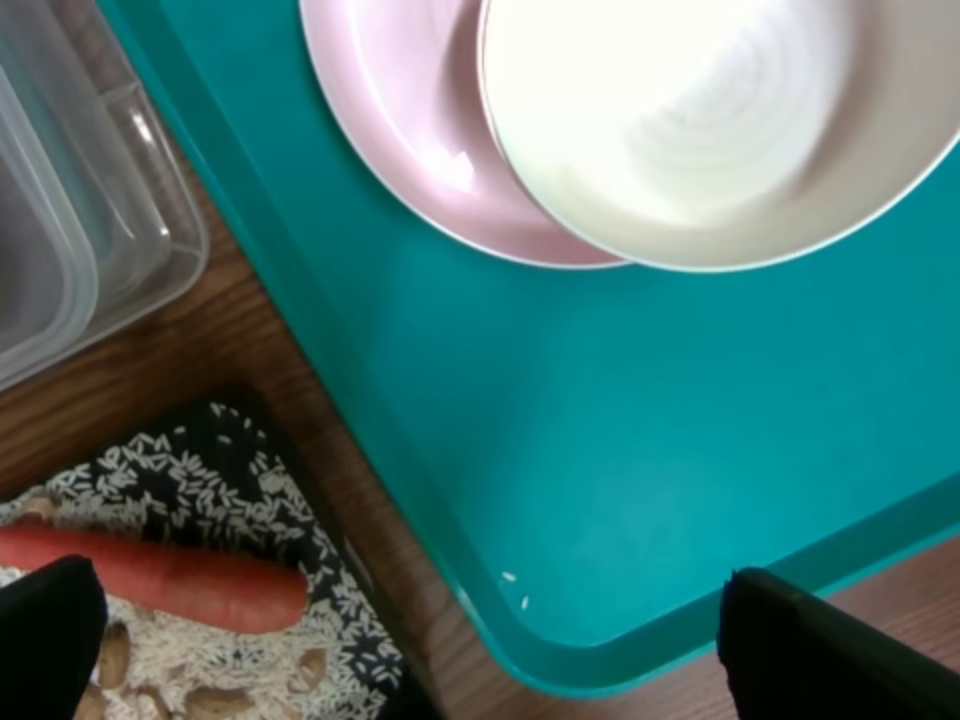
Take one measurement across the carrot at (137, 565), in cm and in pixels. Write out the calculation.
True size ≈ 2.1 cm
Edges: (131, 600), (142, 543)
Size in pixels = √((142 - 131)² + (600 - 543)²) = 58 px
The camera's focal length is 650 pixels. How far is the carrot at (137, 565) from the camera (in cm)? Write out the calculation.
Distance from the camera = focal length · true size / size in pixels = 650 · 2.1 / 58 = 23.5 cm
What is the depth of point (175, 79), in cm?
21.8
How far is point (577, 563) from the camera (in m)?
0.278
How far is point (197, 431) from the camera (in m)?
0.257
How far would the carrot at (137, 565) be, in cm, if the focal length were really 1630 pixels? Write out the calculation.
Distance from the camera = focal length · true size / size in pixels = 1630 · 2.1 / 58 = 59.0 cm
